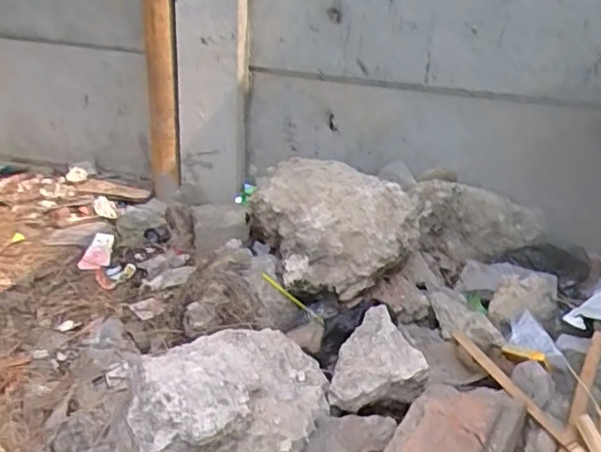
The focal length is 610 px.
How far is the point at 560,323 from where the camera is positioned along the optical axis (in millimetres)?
1290

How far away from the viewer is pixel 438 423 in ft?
2.99

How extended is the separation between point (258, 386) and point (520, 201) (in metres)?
0.87

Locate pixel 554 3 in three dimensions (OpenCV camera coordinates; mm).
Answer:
(559, -489, 1337)

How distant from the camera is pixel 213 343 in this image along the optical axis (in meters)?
1.01

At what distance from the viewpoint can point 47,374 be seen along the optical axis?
1148 millimetres

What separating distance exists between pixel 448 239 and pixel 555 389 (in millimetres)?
502

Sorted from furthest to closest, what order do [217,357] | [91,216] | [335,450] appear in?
[91,216] → [217,357] → [335,450]

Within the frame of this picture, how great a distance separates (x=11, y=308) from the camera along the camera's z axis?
4.172 ft

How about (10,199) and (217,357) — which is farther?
(10,199)

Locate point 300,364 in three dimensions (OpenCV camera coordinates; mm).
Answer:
(-1, 239, 1052)

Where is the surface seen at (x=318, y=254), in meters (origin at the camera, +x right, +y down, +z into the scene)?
(0.036, 0.056, 1.198)

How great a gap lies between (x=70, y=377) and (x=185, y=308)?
0.795ft

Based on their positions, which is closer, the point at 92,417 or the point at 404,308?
the point at 92,417

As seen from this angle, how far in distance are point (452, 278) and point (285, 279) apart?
1.473 ft

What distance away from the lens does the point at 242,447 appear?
864mm

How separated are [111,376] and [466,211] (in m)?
0.90

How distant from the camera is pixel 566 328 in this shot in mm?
1296

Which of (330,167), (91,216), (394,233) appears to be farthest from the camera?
(91,216)

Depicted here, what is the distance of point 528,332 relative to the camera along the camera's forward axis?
1198 mm

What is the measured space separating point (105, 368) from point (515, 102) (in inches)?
42.47

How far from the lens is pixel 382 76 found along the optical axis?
1.48 metres

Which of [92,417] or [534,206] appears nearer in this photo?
[92,417]
